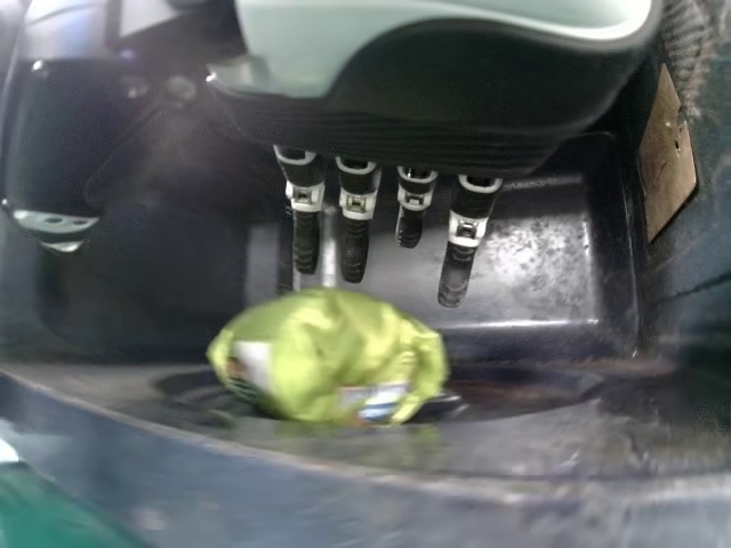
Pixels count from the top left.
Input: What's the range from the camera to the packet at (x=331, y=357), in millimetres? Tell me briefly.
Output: Looks like 128 mm.
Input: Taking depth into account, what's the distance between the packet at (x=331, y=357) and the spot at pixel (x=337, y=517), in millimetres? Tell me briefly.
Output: Roughly 60 mm in a straight line.
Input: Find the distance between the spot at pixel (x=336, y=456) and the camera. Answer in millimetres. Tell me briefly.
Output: Maybe 81 mm.
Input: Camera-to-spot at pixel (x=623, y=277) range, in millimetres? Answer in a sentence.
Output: I'd estimate 307 mm.
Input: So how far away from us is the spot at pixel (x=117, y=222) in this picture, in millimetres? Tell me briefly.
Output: Estimated at 241 mm.
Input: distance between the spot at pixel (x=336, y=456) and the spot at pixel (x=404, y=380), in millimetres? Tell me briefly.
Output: Roughly 57 mm.
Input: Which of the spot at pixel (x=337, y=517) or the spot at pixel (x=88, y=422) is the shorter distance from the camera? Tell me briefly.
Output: The spot at pixel (x=337, y=517), I think.
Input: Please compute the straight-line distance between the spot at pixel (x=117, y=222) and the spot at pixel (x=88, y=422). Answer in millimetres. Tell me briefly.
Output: approx 181 mm
